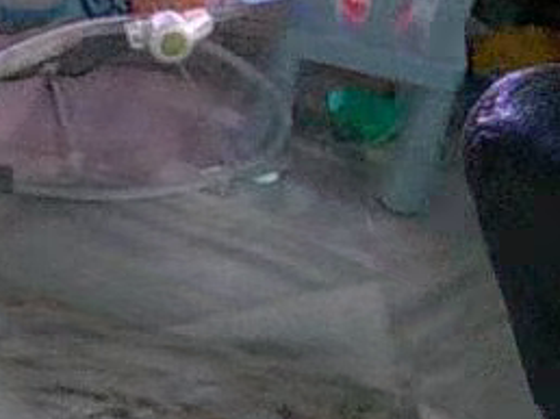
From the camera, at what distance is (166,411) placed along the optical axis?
106.5cm

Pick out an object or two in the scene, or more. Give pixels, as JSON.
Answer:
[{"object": "baby bouncer", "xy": [94, 18]}]

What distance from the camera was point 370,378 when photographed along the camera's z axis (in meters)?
1.18

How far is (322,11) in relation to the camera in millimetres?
1288

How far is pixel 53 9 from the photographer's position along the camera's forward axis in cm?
141.3

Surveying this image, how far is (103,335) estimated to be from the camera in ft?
3.70

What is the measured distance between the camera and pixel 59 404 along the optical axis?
1035 millimetres

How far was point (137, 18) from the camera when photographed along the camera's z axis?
1.20 m

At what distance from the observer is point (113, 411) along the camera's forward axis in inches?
41.21

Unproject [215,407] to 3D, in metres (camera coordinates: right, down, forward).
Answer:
(-0.079, 0.232, 1.088)
